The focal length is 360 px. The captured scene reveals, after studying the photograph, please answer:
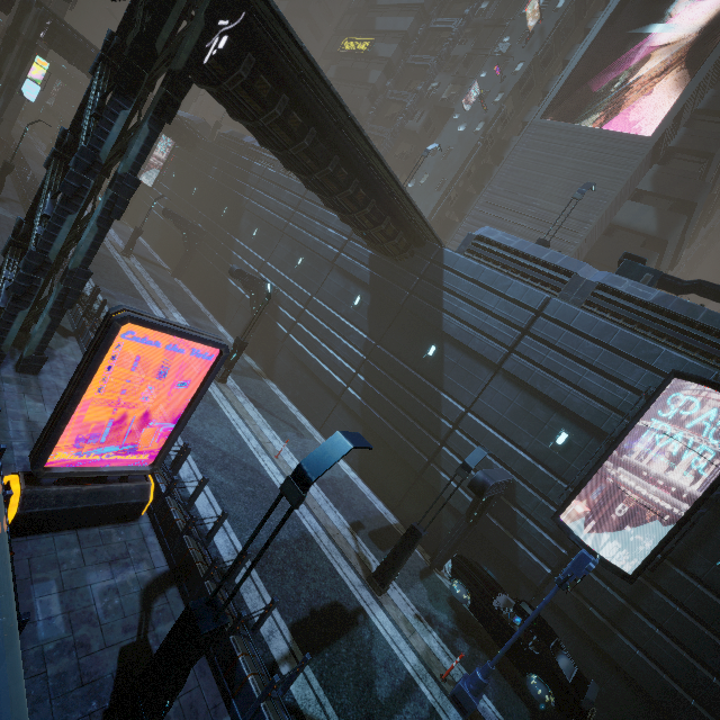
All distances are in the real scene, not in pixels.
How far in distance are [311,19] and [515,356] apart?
65.6m

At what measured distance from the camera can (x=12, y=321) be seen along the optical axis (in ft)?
32.4

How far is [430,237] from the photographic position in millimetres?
19031

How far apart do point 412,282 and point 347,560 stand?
13137 millimetres

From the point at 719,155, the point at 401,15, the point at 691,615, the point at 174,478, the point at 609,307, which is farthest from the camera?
the point at 401,15

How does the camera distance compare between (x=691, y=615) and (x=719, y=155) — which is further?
(x=719, y=155)

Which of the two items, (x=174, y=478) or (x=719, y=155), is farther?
(x=719, y=155)

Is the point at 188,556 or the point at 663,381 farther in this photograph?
the point at 663,381

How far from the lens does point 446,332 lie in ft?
56.5

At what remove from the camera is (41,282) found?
9828mm

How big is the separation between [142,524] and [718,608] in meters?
16.3

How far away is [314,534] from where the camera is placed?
1213cm

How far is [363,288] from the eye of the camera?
20.8 m

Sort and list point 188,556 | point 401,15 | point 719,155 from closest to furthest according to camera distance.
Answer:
point 188,556 < point 719,155 < point 401,15

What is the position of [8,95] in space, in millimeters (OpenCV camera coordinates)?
(-26138, -19698, 26766)

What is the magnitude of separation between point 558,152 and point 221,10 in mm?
27197

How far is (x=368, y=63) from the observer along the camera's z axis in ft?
131

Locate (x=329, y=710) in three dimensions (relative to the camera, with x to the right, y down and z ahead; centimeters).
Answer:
(-64, 727, 746)

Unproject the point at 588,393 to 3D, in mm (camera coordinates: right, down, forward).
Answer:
(8665, 1256, 13625)

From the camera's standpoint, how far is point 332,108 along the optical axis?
12062 mm

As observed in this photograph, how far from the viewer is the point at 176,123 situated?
3372 centimetres

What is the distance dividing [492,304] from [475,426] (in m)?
5.57

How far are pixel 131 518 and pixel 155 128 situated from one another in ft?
32.8
